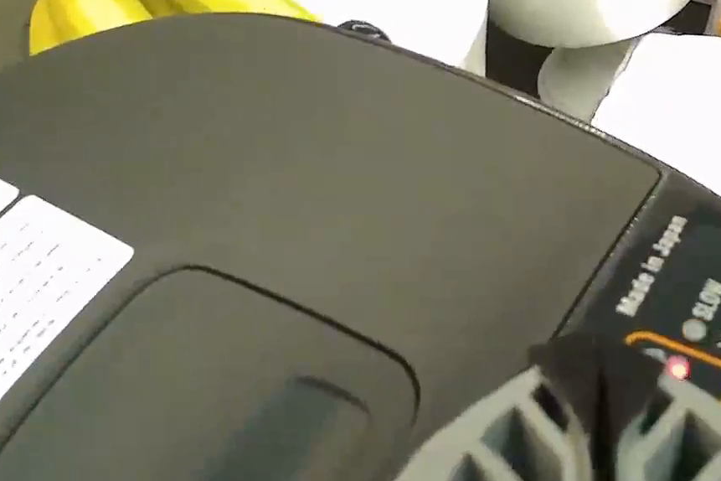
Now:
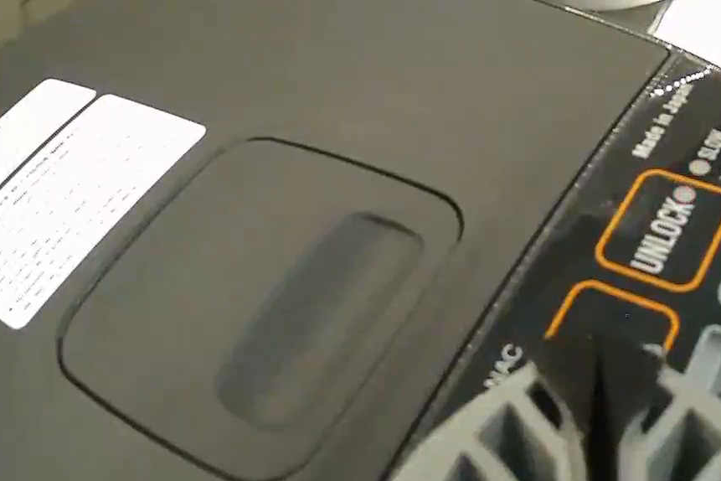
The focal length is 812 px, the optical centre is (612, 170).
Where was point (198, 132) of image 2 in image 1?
[125, 255]
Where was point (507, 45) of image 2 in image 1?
[475, 150]
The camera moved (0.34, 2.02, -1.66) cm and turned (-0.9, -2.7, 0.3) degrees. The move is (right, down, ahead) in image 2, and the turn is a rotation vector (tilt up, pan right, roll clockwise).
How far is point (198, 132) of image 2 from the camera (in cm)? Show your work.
Match in image 1: (125, 255)
Lens distortion: too large to triangulate
Depth ≈ 16.3 cm
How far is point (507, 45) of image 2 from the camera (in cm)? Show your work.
Match in image 1: (475, 150)
Lens distortion: small
Without the rotation = (475, 150) rotated by (0.9, 2.7, -0.3) degrees = (514, 138)
Shift in y = 138 − 45 = 93 px
Pixels from centre = 138 − 170 = -32 px
Depth = (focal length × move down − pixels from centre × move ahead) ÷ shift = (812 × 2.02 − (-32) × (-1.66)) ÷ 93 = (1640.24 − 53.12) ÷ 93 = 1587.12 ÷ 93 = 17.1 cm
